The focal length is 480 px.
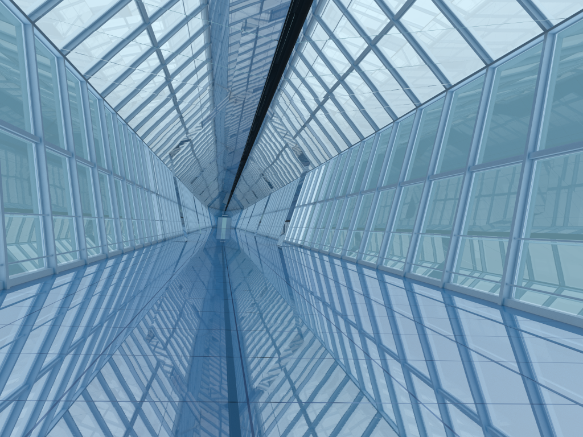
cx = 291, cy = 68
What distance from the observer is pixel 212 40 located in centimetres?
783

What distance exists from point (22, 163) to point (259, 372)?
2720cm

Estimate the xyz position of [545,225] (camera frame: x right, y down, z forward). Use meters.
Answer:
(19.57, 12.07, 37.11)

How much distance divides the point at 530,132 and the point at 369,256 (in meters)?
22.1

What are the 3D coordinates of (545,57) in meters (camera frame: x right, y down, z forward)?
(4.44, -0.20, 8.43)

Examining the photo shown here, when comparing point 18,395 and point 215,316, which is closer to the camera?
point 18,395

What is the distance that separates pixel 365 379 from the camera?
10.5 feet

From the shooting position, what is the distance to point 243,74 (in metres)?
9.13

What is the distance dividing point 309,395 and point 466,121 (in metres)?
37.3

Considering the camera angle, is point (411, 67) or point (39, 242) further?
point (39, 242)

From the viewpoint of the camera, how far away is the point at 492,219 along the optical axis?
34.2 metres

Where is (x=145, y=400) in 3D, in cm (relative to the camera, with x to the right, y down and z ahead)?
(-80, 181, 263)

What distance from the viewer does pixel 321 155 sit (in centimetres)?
2301

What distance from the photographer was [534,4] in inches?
280

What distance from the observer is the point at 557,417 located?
2688 millimetres

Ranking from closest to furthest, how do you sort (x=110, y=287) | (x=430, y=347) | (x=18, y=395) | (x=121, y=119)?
(x=18, y=395), (x=430, y=347), (x=110, y=287), (x=121, y=119)

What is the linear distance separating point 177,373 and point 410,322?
3.11 meters

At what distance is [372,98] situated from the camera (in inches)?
474

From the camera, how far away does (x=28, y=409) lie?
7.97 feet

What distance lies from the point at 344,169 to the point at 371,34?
49.3 feet

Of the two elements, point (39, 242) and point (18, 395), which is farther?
point (39, 242)

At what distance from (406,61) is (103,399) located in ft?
24.7

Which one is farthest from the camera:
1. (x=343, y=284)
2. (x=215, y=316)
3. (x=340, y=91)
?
(x=340, y=91)
